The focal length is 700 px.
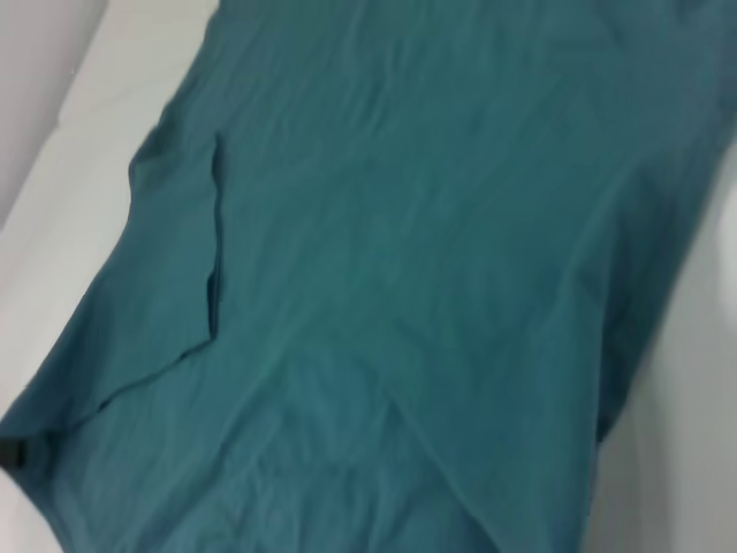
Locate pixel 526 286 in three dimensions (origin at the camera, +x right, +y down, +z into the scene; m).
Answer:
(0.062, 0.003, 0.284)

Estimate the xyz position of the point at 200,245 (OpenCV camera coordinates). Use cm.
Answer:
(-11.9, -2.3, 47.9)

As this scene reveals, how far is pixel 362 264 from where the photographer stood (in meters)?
0.362

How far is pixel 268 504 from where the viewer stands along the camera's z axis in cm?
33.2

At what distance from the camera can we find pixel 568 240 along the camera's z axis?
0.281 meters

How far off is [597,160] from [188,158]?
35.5 cm

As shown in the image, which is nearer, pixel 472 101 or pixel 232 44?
pixel 472 101

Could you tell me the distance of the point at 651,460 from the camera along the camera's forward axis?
0.225 metres

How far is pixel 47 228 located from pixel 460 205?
0.546 metres

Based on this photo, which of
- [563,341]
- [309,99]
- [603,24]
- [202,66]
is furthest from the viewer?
[202,66]

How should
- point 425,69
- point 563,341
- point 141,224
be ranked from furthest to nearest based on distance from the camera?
1. point 141,224
2. point 425,69
3. point 563,341

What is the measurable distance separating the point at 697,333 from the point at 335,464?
0.162 meters

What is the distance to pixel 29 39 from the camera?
2.942 feet

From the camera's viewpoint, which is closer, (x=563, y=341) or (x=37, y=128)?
(x=563, y=341)

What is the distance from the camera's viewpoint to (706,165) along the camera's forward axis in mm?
254

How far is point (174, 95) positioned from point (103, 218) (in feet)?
0.426

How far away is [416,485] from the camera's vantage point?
28.1 centimetres

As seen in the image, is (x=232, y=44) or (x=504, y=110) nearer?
(x=504, y=110)

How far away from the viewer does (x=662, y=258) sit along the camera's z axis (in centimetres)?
25.1

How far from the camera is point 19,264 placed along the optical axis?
0.742 meters

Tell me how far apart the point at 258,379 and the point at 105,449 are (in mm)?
145

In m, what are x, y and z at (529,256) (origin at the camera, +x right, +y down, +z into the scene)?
(0.064, -0.010, 0.291)

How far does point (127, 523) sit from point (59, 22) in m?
0.757
